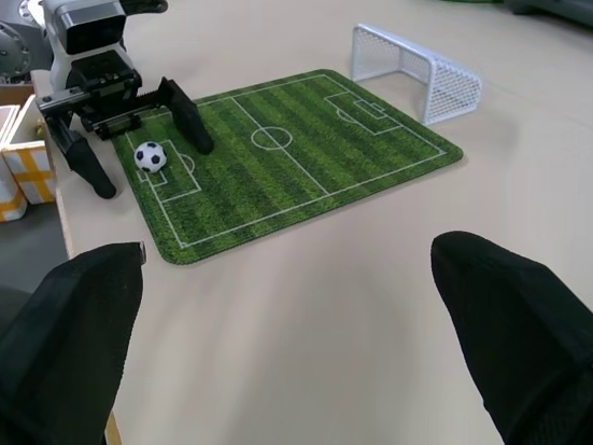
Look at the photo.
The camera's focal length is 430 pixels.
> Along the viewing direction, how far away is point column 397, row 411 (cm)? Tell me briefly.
About 17.9 centimetres from the camera.
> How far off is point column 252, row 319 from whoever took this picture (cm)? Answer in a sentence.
Point column 252, row 319 sits about 21.4 centimetres away.
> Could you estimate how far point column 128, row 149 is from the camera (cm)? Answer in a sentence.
Point column 128, row 149 sits about 33.0 centimetres away.
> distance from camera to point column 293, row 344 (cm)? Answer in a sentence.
It's 20.3 centimetres away.
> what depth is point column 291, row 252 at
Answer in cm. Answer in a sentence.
It's roughly 24.9 centimetres from the lens.
